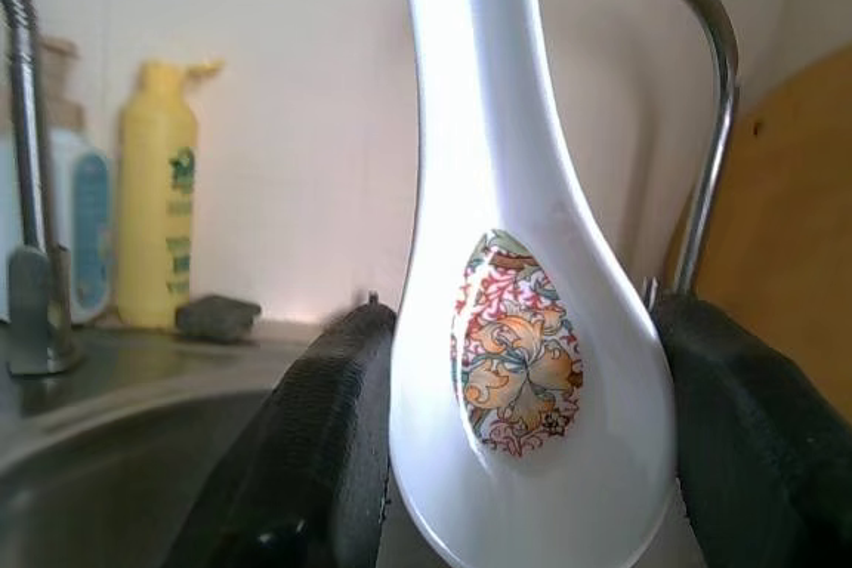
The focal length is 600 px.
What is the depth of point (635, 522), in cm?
9.4
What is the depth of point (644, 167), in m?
0.549
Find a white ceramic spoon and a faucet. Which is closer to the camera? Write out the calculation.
White ceramic spoon: at (534, 440), depth: about 10.5 cm
Faucet: at (45, 348), depth: about 33.9 cm
Depths: 10.5 < 33.9
Answer: white ceramic spoon
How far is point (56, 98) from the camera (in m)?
0.403
